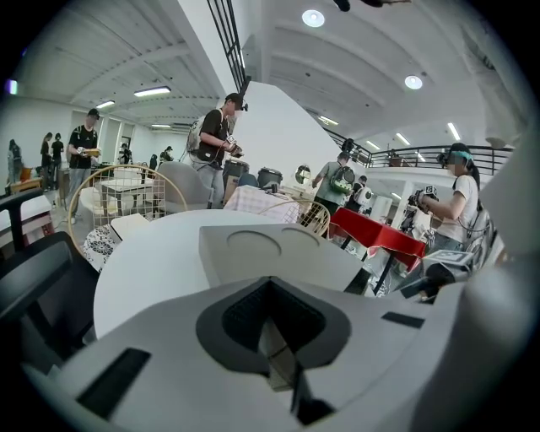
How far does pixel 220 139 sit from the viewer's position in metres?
1.16

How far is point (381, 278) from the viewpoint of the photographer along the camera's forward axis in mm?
978

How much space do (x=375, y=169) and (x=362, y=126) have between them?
10.376 feet

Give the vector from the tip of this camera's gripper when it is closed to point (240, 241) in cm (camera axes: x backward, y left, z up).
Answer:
(-6.4, 4.9, 1.7)

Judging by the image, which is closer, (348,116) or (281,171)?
(281,171)

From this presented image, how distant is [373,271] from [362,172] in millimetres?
5226

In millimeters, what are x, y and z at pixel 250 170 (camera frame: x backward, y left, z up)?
(-3351, 519, 1253)

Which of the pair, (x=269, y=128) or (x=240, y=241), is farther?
(x=269, y=128)

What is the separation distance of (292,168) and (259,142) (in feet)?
3.84

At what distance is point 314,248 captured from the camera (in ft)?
0.70

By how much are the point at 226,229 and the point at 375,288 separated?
163.3 cm

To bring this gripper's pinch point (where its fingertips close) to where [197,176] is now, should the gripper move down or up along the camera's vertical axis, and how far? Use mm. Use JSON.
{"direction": "up", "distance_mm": 308}

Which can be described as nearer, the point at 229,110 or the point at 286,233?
the point at 286,233

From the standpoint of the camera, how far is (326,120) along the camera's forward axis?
20.146 feet

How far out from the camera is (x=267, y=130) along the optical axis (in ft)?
10.34

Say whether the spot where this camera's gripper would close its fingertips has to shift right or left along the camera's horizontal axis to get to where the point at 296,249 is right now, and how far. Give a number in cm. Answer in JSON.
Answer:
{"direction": "right", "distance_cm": 3.6}

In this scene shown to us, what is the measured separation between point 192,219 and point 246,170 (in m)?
2.90

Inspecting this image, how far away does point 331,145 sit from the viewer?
10.927ft

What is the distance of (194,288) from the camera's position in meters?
0.13

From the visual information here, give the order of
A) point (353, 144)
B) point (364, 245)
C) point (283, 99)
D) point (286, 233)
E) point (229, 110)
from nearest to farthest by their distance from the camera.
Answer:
point (286, 233) < point (364, 245) < point (229, 110) < point (283, 99) < point (353, 144)

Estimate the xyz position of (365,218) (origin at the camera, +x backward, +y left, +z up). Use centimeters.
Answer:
(-90.7, -79.8, -2.6)

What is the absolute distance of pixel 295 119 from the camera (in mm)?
3099

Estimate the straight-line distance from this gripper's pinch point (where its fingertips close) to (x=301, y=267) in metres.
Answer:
0.06

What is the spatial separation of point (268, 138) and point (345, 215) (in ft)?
9.90

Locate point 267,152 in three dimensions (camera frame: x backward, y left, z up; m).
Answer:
(-3.296, 0.035, 1.751)

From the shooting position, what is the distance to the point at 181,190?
0.74 meters

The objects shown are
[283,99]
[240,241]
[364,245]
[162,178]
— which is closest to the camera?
[240,241]
